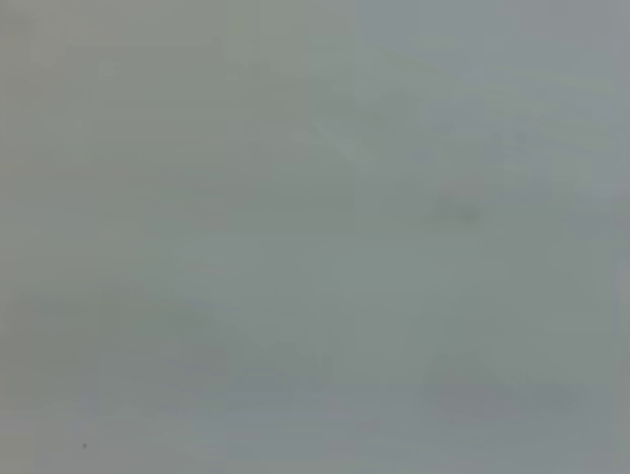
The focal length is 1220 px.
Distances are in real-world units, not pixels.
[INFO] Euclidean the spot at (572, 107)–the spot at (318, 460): 21 centimeters
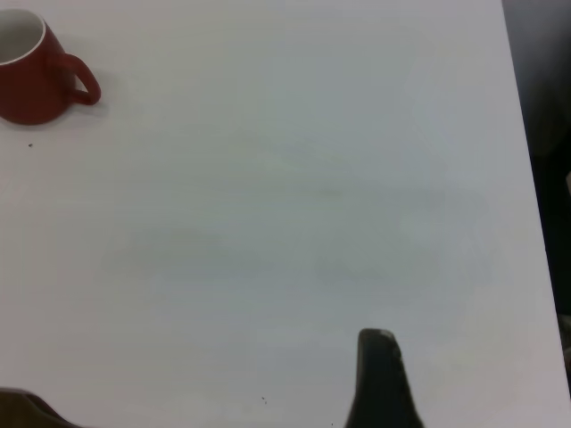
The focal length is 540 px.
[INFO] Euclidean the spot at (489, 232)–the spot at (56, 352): 41 centimeters
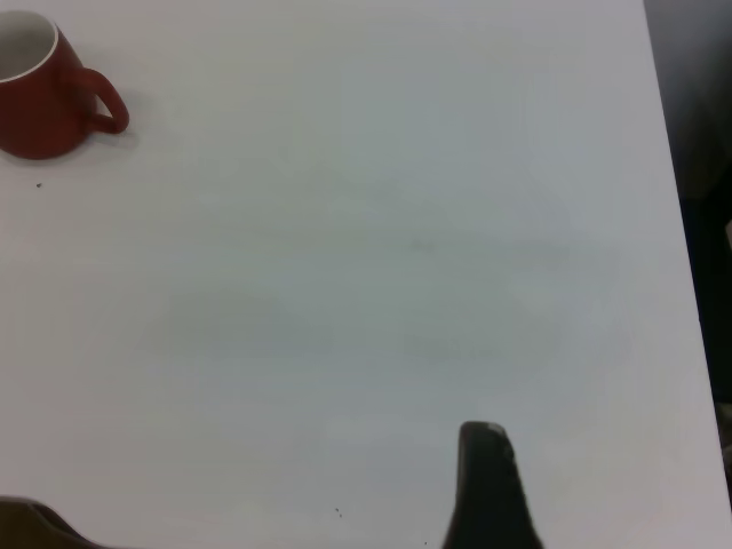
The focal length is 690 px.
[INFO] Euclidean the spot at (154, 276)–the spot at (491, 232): 26 centimeters
